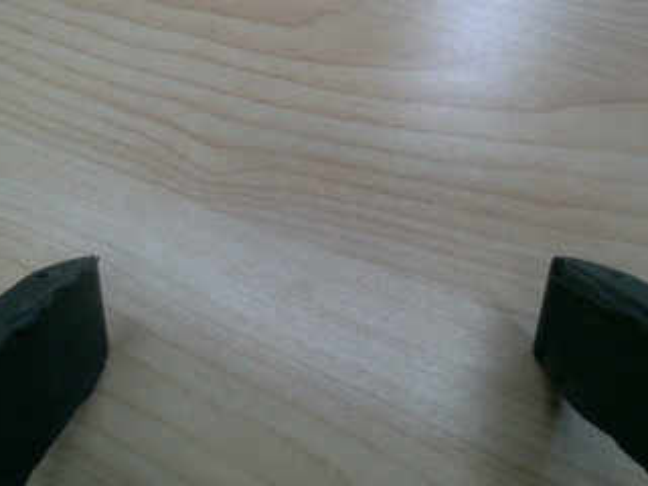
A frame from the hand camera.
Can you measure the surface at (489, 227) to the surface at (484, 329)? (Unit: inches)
1.0 in
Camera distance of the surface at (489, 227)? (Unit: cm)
11.3 cm
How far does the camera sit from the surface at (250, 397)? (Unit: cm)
9.0 cm
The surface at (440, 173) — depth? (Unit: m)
0.120 m
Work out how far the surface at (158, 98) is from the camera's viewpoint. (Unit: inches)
4.9 in
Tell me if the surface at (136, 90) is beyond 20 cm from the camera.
No
